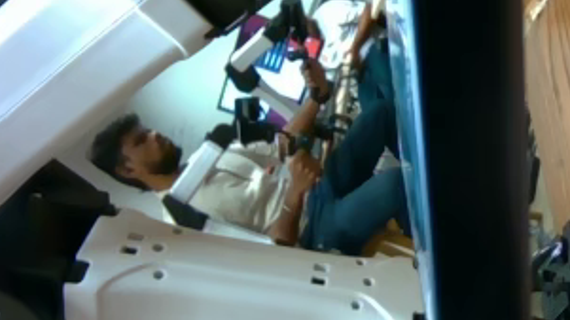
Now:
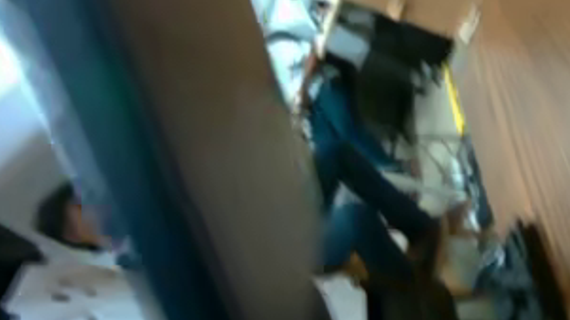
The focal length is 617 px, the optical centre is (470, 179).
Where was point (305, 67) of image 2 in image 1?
[358, 25]
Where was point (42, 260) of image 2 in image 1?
[113, 212]
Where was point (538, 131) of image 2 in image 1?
out of view
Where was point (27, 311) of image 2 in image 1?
[97, 261]
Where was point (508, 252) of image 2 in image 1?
[565, 244]
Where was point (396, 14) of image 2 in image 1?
out of view
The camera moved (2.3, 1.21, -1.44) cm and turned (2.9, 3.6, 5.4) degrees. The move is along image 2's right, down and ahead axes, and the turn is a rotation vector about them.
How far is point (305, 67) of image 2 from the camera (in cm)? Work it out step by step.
Match in image 1: (358, 25)
Lens distortion: small
Without the rotation = (358, 25) rotated by (-2.9, -3.6, -5.4) degrees = (306, 69)
Shift in y = 69 − 67 = 2 px, too small to triangulate
Depth by eye ≈ 354.0 cm
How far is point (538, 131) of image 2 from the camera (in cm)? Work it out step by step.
Match in image 1: out of view, so can't triangulate
Depth by eye ≈ 60.7 cm
